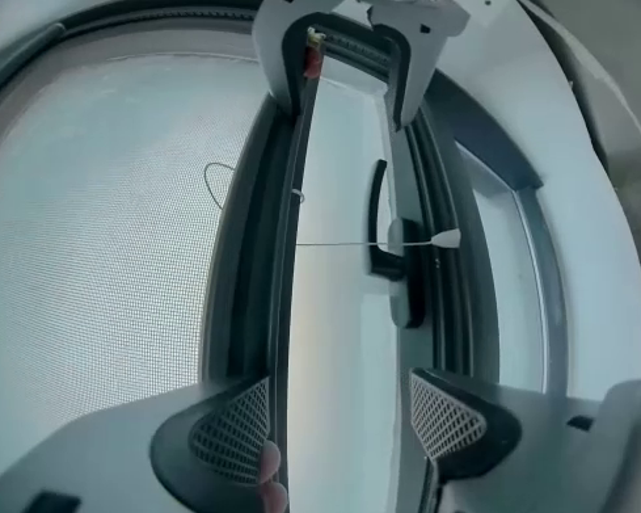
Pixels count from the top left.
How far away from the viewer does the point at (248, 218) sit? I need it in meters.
About 0.102 meters from the camera.

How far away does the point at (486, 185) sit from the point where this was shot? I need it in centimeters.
I'd say 55.1 centimeters.

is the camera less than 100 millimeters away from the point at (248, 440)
yes

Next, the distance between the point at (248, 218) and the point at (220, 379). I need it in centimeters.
It's about 7.7 centimeters.

